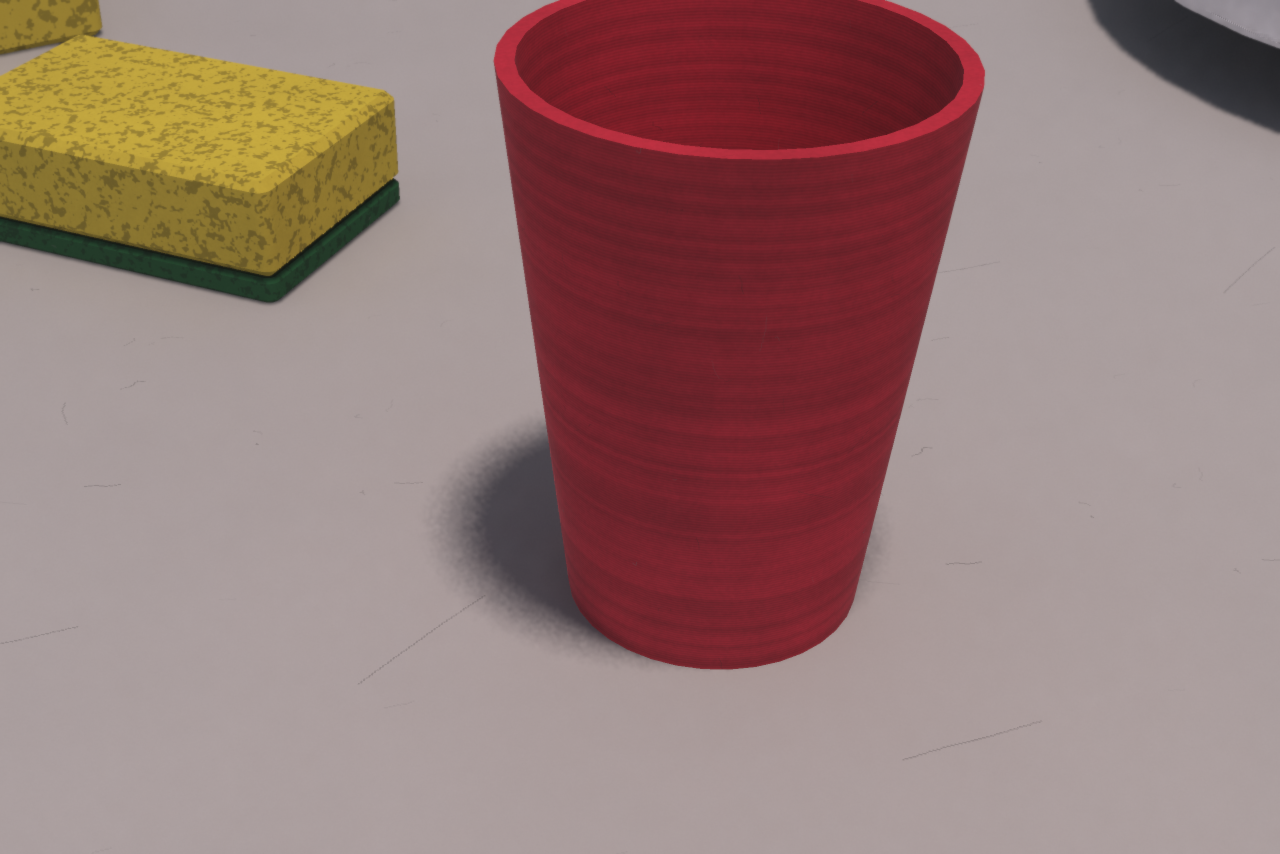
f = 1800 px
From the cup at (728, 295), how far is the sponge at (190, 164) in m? 0.179
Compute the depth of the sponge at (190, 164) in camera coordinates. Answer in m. 0.384
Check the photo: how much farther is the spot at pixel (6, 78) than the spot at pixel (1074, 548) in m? 0.099
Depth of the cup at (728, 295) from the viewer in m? 0.246
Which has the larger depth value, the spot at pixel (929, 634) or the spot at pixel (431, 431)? spot at pixel (431, 431)
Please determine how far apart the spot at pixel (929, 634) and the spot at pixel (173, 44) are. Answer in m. 0.320
